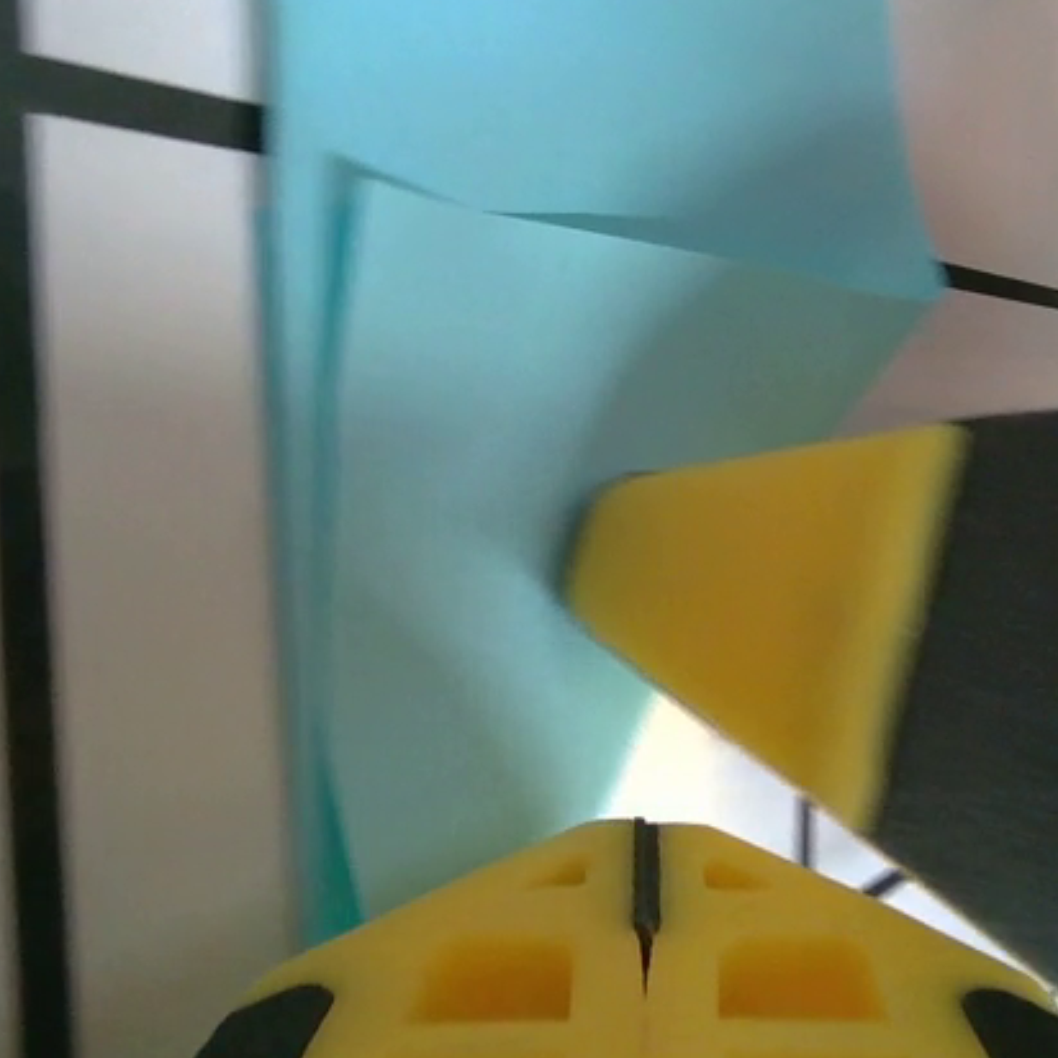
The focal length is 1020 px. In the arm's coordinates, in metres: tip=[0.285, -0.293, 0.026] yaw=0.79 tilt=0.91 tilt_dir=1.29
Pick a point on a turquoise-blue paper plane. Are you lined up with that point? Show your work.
Turquoise-blue paper plane: pixel (594, 234)
Going straight down, the gripper lands at: (507, 819)
Gap right in the picture: about 0.012 m
Gap up in the picture: about 0.062 m
Picture right, in the arm's axes = (cos(yaw), sin(yaw)) = (cos(0.79), sin(0.79)) = (0.704, 0.710)
Picture up, in the arm's axes = (-sin(yaw), cos(yaw)) = (-0.710, 0.704)
Move = gap right * picture right + gap up * picture up = 0.012 * (0.704, 0.710) + 0.062 * (-0.710, 0.704) = (-0.036, 0.052) m
Target = tip + move = (0.285, -0.293) + (-0.036, 0.052) = (0.249, -0.241) m
Length of the move = sqrt((-0.036)^2 + 0.052^2) = 0.063 m
Lined up (within 0.02 m)? 0.063 >= 0.02, so no
